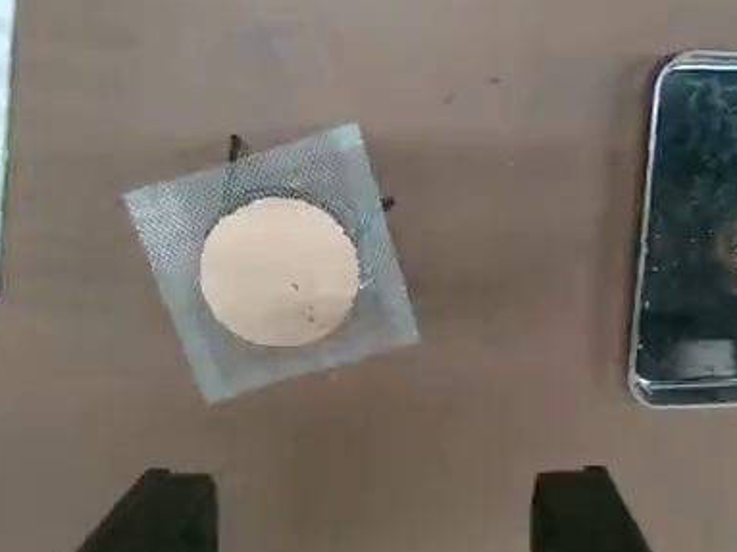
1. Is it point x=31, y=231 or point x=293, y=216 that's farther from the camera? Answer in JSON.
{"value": "point x=31, y=231"}
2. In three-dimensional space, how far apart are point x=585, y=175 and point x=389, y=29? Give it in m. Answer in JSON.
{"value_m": 0.170}
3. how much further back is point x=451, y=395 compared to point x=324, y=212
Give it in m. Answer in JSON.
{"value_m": 0.173}
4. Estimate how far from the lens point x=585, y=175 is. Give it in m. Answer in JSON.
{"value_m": 0.515}
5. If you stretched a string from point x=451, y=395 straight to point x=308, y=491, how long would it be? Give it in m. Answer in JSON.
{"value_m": 0.132}
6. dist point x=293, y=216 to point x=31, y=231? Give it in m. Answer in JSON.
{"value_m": 0.227}
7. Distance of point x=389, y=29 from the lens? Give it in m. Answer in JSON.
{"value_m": 0.484}
